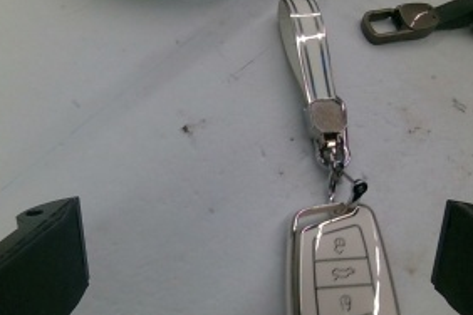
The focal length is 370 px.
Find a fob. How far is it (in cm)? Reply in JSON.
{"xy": [343, 307], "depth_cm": 13.4}
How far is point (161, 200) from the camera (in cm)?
16.4
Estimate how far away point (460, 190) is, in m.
0.174
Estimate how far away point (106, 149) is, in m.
0.173
